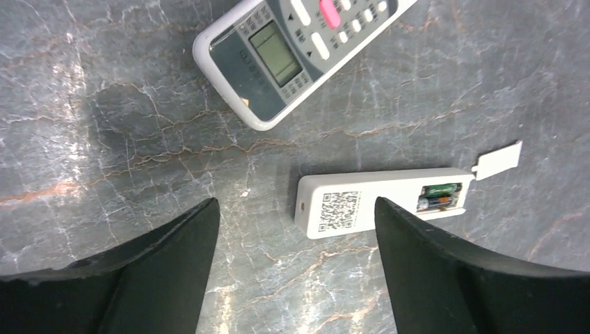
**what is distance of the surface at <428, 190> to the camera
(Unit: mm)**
Around 219 mm.

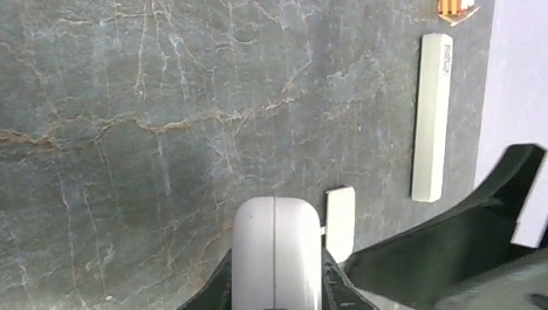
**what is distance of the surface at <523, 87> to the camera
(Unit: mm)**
Around 756 mm.

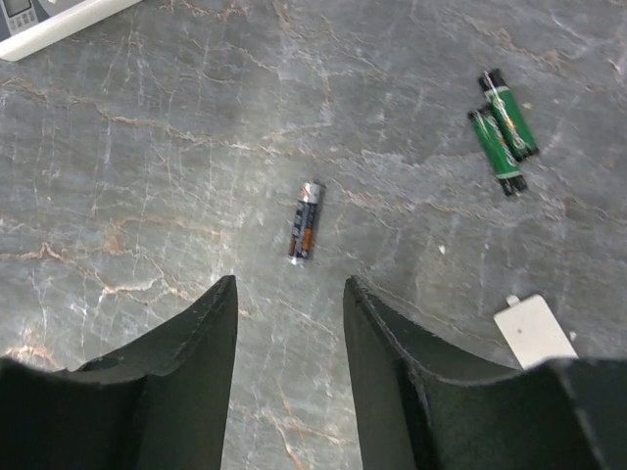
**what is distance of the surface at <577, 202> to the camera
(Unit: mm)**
Around 197 mm.

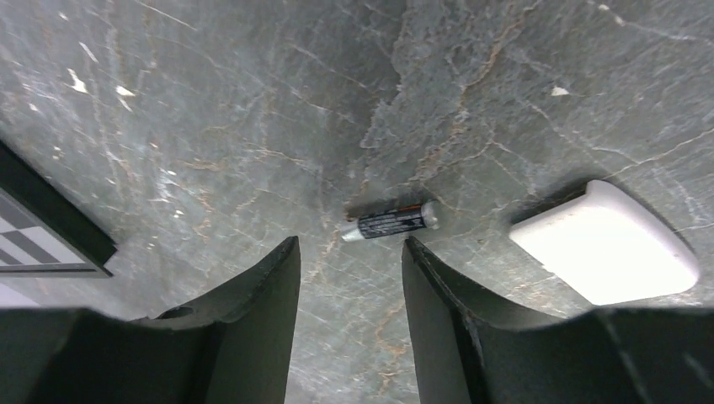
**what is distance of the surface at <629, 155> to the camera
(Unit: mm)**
Around 99 mm.

